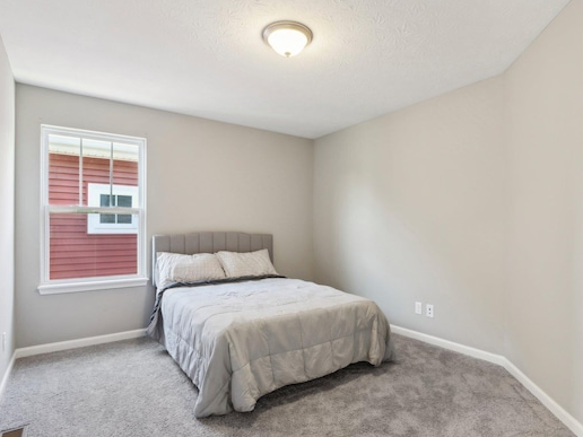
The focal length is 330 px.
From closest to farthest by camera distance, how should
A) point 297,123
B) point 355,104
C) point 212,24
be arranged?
point 212,24
point 355,104
point 297,123

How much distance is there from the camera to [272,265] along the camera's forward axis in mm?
4129

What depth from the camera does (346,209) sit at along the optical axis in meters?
4.28

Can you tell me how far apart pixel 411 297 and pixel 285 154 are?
2.53 m

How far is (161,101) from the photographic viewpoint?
347 cm

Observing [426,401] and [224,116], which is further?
[224,116]

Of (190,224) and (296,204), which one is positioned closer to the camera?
(190,224)

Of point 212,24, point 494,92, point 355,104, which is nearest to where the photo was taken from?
point 212,24

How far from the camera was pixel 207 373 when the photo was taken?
2.04 m

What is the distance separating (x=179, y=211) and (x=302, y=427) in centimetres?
268

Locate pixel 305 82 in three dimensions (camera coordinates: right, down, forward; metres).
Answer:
(0.13, -1.23, 2.97)

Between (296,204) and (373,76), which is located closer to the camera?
(373,76)

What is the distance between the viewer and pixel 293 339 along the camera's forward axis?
2.33 metres

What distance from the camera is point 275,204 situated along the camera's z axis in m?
4.55

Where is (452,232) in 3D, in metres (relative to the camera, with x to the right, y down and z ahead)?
(1.54, 0.13, 3.06)

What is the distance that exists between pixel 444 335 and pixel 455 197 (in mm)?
1348

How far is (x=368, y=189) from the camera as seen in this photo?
12.9 feet

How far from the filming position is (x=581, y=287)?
1.78 metres

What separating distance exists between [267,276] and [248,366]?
180 cm

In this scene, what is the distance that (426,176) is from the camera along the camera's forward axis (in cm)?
329

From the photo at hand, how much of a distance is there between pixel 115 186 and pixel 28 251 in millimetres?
958

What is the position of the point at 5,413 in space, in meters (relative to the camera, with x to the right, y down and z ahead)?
(-1.79, 1.22, 2.12)

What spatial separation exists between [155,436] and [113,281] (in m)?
1.97
